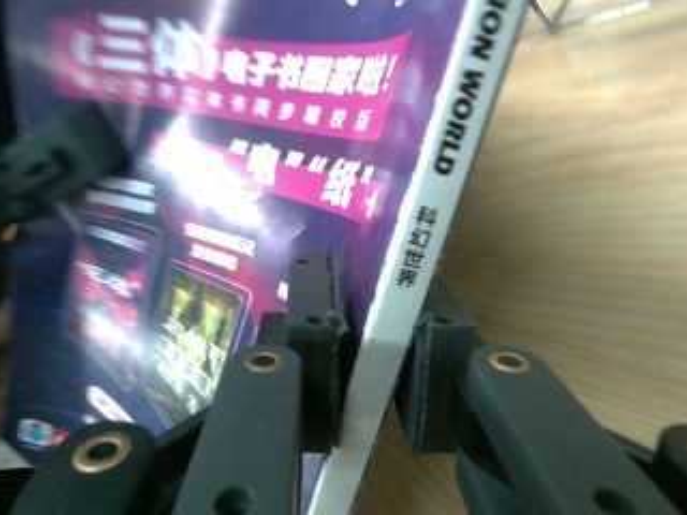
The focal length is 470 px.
What depth does the camera see the spot at pixel x=447, y=295 at?
Answer: 8.7 cm
Judging from the image, how far is the spot at pixel x=447, y=295 from the spot at pixel x=168, y=172?
Answer: 13.0 cm
Let me know the depth of the spot at pixel x=168, y=172.
Answer: 17.5 cm
